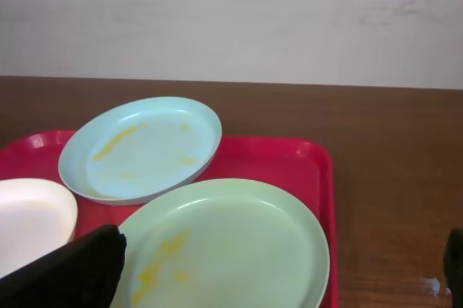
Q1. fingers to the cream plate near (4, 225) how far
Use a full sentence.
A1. The separation between the fingertips and the cream plate near (4, 225) measures 367 millimeters.

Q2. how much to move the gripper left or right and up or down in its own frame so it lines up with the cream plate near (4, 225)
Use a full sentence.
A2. The alignment correction needed for the cream plate near (4, 225) in the end effector's frame is 275 millimeters left and 161 millimeters down.

